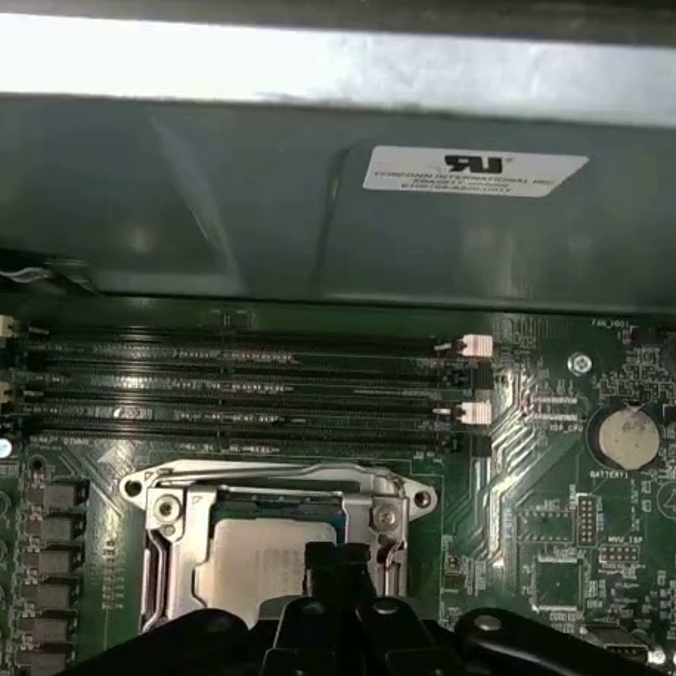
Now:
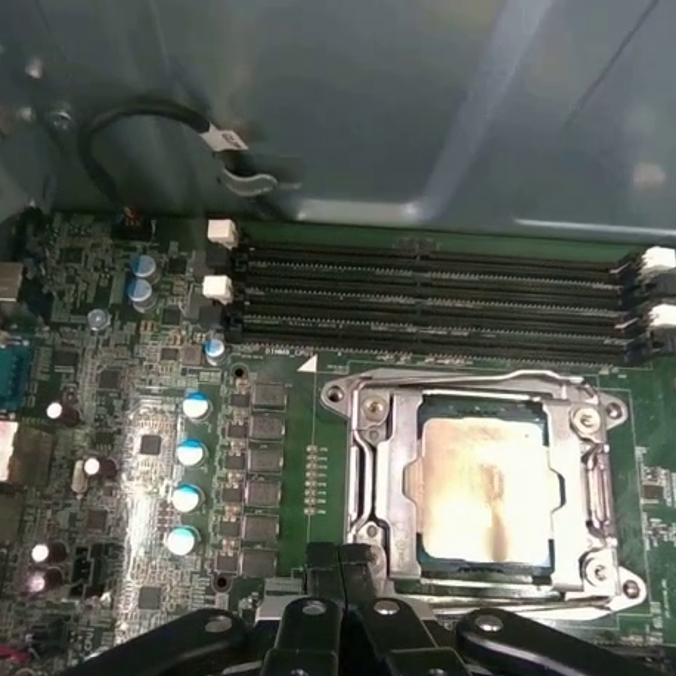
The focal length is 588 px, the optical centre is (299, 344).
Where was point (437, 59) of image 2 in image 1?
[135, 211]
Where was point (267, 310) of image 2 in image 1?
[62, 402]
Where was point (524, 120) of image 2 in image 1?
[273, 247]
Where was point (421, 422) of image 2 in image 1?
[213, 522]
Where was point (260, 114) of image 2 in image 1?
out of view
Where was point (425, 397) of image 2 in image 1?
[221, 494]
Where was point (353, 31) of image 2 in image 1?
[20, 193]
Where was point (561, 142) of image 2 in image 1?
[330, 259]
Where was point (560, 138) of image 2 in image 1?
[324, 257]
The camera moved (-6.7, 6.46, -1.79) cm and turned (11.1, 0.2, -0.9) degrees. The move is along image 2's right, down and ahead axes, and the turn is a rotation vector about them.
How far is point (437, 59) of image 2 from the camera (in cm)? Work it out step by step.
Same point in image 1: (135, 211)
Lens distortion: small
With the camera's turn undone = (135, 211) rotated by (-11.1, -0.2, 0.9) degrees = (138, 325)
Shift in x = 138 - 437 = -299 px
Pixels from centre = 138 - 299 = -161 px
Depth = (focal length * move right - pixels from centre * move ahead) / shift = (588 * (-6.7) - (-161) * (-1.79)) / (-299) = (-3939.6 - 288.19) / (-299) = -4227.79 / (-299) = 14.1 cm
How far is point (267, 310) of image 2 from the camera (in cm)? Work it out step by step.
Same point in image 1: (62, 402)
Lens distortion: small
With the camera's turn undone = (62, 402) rotated by (-11.1, -0.2, 0.9) degrees = (49, 517)
Shift in x = 49 - 267 = -218 px
Pixels from centre = 49 - 299 = -250 px
Depth = (focal length * move right - pixels from centre * move ahead) / shift = (588 * (-6.7) - (-250) * (-1.79)) / (-218) = (-3939.6 - 447.5) / (-218) = -4387.1 / (-218) = 20.1 cm
